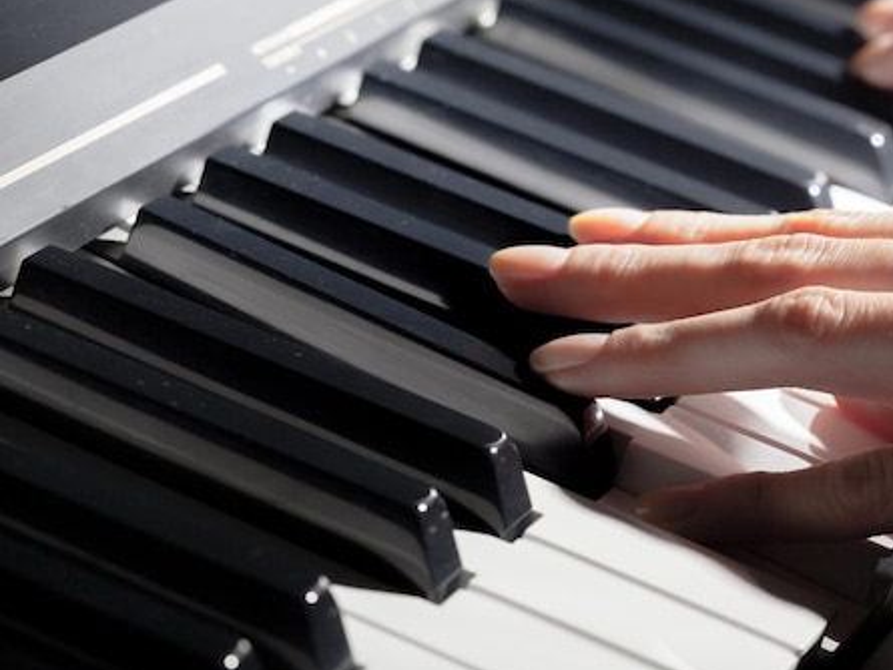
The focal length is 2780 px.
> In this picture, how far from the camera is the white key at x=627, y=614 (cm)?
38.6 cm
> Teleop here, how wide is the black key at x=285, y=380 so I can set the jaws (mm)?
10 mm
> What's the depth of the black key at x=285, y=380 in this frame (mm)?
406 mm
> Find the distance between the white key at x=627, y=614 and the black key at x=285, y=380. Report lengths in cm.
6.3 cm
